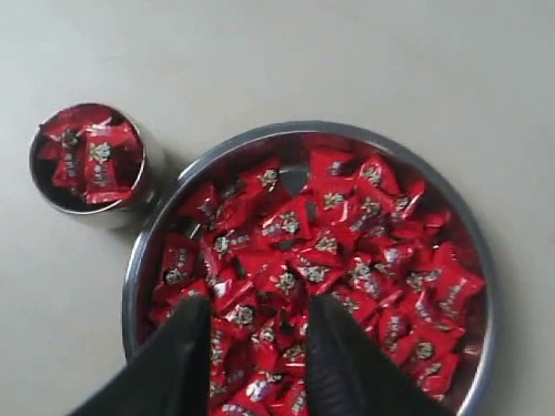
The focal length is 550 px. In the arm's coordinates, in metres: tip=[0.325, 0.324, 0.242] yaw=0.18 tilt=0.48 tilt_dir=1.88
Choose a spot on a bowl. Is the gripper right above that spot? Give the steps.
Bowl: pixel (290, 140)
Going straight down, the gripper lands at: (279, 283)
Gap right in the image: about 0.006 m
Gap up in the image: about 0.093 m
Image right, in the arm's axes = (cos(yaw), sin(yaw)) = (cos(0.18), sin(0.18)) = (0.984, 0.179)
Image up, in the arm's axes = (-sin(yaw), cos(yaw)) = (-0.179, 0.984)
Move = gap right * image right + gap up * image up = 0.006 * (0.984, 0.179) + 0.093 * (-0.179, 0.984) = (-0.011, 0.093) m
New position = tip + move = (0.325, 0.324) + (-0.011, 0.093) = (0.314, 0.417) m
Distance to move = sqrt((-0.011)^2 + 0.093^2) = 0.094 m
Lined up (within 0.02 m)? 0.094 >= 0.02, so no
